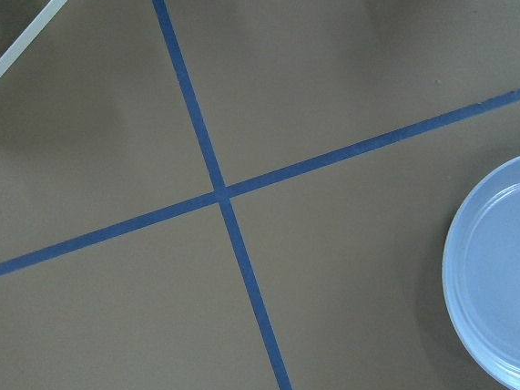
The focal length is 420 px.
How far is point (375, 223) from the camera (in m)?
0.362
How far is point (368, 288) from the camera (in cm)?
36.0
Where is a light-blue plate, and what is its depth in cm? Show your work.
Position in the image: (504, 264)
Edge pixels: (504, 164), (504, 384)
Span in the image = 384 - 164 = 220 px
True span ~ 18.3 cm
Distance = focal length * true span / span in the image = 420 * 18.3 / 220 = 34.9 cm
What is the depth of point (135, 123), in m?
0.363
